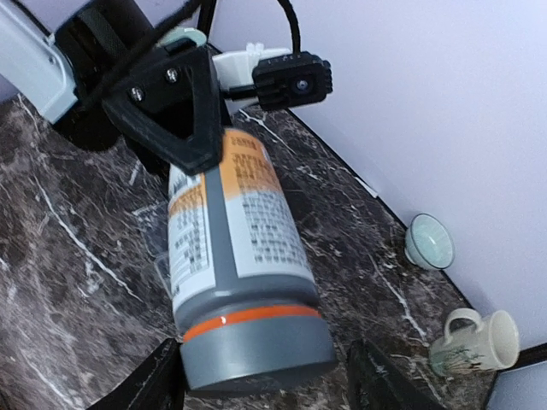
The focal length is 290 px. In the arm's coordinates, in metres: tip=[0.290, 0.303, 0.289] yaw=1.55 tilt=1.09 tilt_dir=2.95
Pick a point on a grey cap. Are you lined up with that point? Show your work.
Grey cap: at (261, 342)
Going straight down, the gripper lands at: (266, 354)
Gap right in the image ≈ -0.009 m
Gap up in the image ≈ 0.001 m
Image right, in the arm's axes = (cos(yaw), sin(yaw)) = (cos(1.55), sin(1.55)) = (0.021, 1.000)
Image up, in the arm's axes = (-sin(yaw), cos(yaw)) = (-1.000, 0.021)
Move = gap right × image right + gap up × image up = -0.009 × (0.021, 1.000) + 0.001 × (-1.000, 0.021) = (-0.001, -0.009) m
New position = tip + move = (0.290, 0.303) + (-0.001, -0.009) = (0.289, 0.294) m
Distance to move = √((-0.001)² + (-0.009)²) = 0.009 m
Lined up (within 0.02 m)? 0.009 < 0.02, so yes
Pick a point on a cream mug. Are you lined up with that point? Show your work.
Cream mug: at (474, 342)
Going straight down, the gripper lands at: (266, 354)
Gap right in the image ≈ 0.372 m
Gap up in the image ≈ 0.010 m
Image right, in the arm's axes = (cos(yaw), sin(yaw)) = (cos(1.55), sin(1.55)) = (0.021, 1.000)
Image up, in the arm's axes = (-sin(yaw), cos(yaw)) = (-1.000, 0.021)
Move = gap right × image right + gap up × image up = 0.372 × (0.021, 1.000) + 0.010 × (-1.000, 0.021) = (-0.002, 0.372) m
New position = tip + move = (0.290, 0.303) + (-0.002, 0.372) = (0.288, 0.675) m
Distance to move = √((-0.002)² + 0.372²) = 0.372 m
Lined up (within 0.02 m)? 0.372 ≥ 0.02, so no
